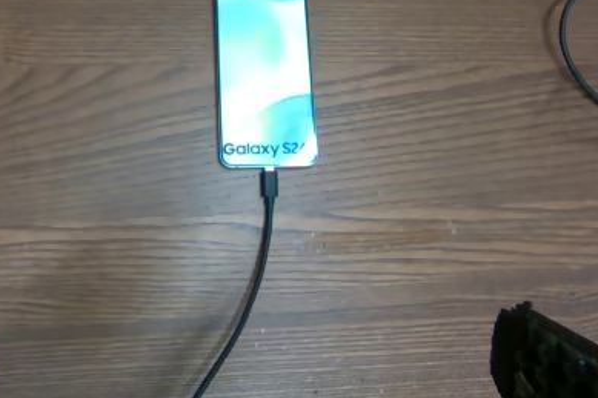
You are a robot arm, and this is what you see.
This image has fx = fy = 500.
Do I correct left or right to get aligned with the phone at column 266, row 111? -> right
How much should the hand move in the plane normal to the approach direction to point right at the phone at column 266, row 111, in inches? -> right by 1.1 inches / down by 2.5 inches
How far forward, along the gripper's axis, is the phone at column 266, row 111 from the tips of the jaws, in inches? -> 11.6 inches
